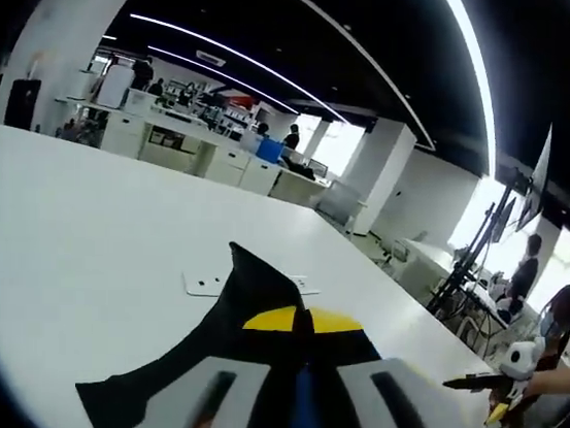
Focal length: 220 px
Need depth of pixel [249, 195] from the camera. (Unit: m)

Roughly 0.90 meters from the viewpoint.

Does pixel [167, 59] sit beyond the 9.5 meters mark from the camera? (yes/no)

no

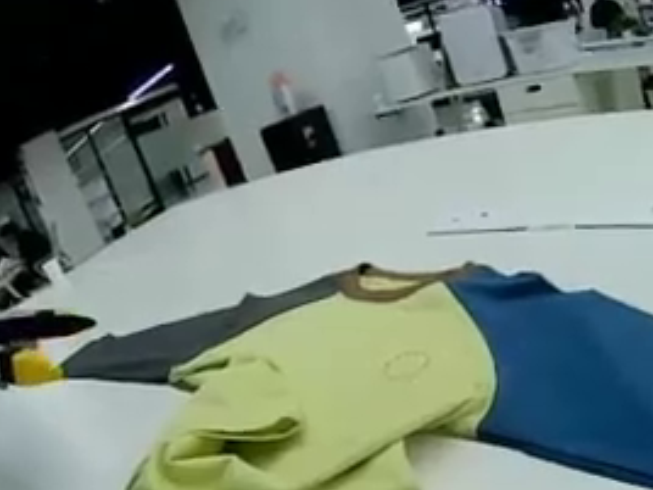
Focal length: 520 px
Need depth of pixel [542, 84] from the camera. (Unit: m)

Roughly 2.07 meters from the viewpoint.

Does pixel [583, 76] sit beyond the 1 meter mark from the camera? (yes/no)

yes

